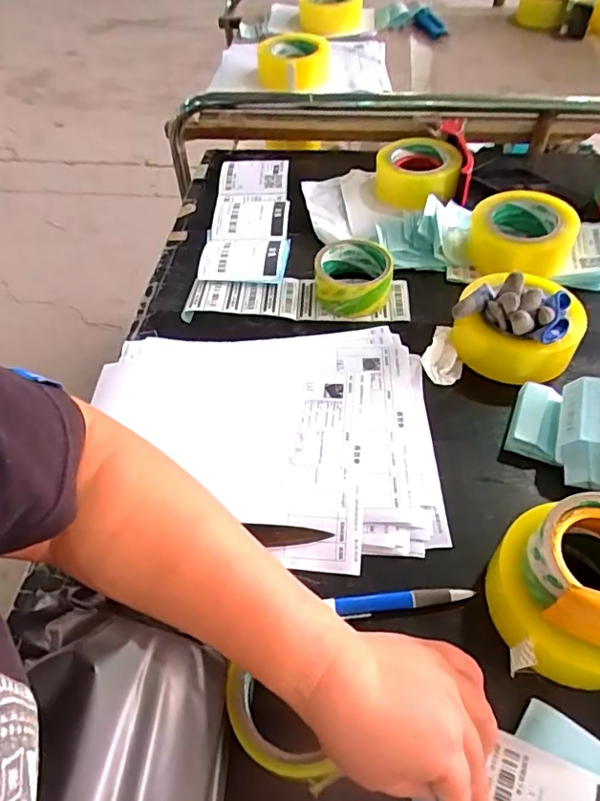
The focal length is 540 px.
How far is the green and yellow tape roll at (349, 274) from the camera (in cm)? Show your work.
Opposite edges: (353, 239), (353, 319)
Real size: about 9.4 cm
Size in pixels = 319 - 239 = 80 px
Distance from the camera = focal length * real size / size in pixels = 540 * 9.4 / 80 = 63.5 cm
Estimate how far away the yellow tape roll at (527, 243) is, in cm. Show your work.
Opposite edges: (467, 233), (578, 233)
Real size: about 13.7 cm
Size in pixels = 578 - 467 = 111 px
Distance from the camera = focal length * real size / size in pixels = 540 * 13.7 / 111 = 66.6 cm
